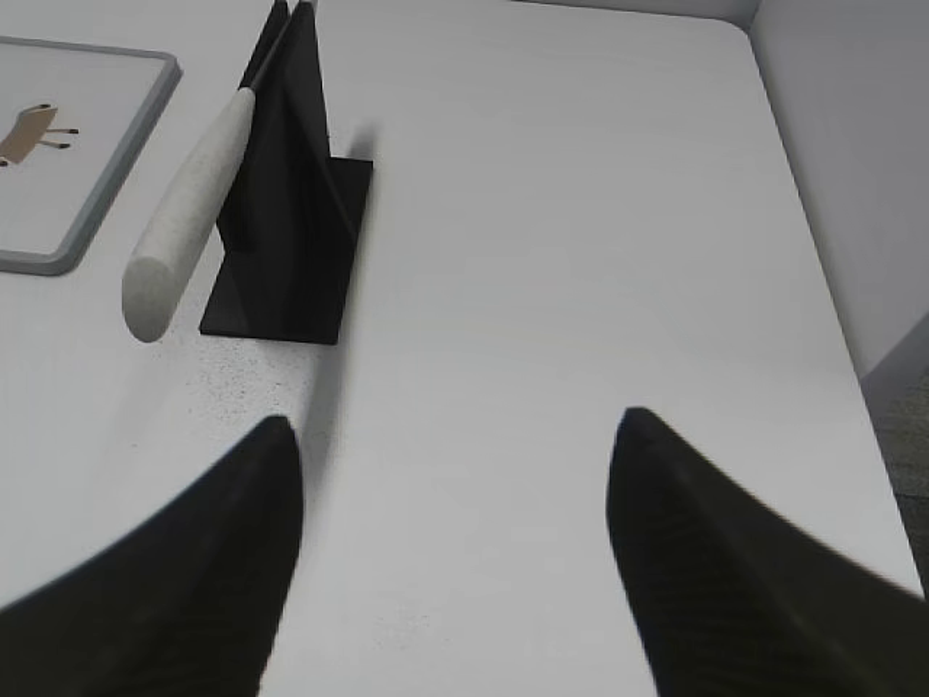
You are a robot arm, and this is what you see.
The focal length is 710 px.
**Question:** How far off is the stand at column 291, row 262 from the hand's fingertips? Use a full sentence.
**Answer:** The gap from the gripper tips to the stand at column 291, row 262 is around 310 millimeters.

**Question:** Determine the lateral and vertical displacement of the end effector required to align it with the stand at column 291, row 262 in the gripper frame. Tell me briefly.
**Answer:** It's 92 millimeters to the left and 65 millimeters down.

